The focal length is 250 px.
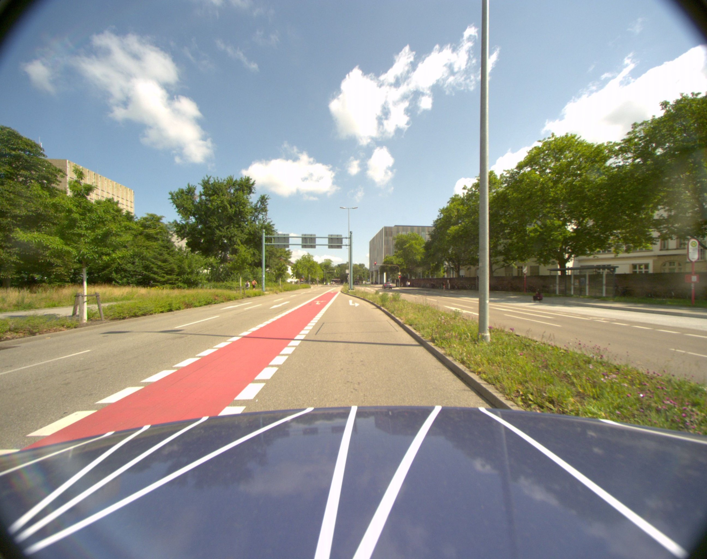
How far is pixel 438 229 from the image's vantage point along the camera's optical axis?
154ft

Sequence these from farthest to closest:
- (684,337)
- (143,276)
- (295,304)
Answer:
1. (143,276)
2. (295,304)
3. (684,337)

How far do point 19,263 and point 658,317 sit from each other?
35.3 m

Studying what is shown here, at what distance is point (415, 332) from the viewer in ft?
23.7

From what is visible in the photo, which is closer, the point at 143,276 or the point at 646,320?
the point at 646,320

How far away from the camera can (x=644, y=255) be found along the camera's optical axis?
142 feet

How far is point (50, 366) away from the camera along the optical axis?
5.40 m

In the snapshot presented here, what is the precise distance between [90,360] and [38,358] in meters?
1.51

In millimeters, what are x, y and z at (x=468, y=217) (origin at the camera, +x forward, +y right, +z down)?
(35985, 16519, -9400)

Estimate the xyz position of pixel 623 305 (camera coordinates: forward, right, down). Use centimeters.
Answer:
(1521, 1647, 144)

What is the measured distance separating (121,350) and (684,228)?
38.5m

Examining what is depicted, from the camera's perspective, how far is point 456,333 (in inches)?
251

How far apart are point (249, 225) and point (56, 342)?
1402 inches

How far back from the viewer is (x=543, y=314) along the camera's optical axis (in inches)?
518

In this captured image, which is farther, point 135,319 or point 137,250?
point 137,250

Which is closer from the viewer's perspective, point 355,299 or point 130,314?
point 130,314

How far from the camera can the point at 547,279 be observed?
100 ft

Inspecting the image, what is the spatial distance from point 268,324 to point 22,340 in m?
7.08

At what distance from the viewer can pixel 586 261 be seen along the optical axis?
161 feet

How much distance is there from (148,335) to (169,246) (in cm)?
2605

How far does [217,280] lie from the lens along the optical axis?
40203 millimetres

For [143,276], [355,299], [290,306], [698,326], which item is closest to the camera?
[698,326]

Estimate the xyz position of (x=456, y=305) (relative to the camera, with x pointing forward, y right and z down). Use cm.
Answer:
(1750, 717, 159)
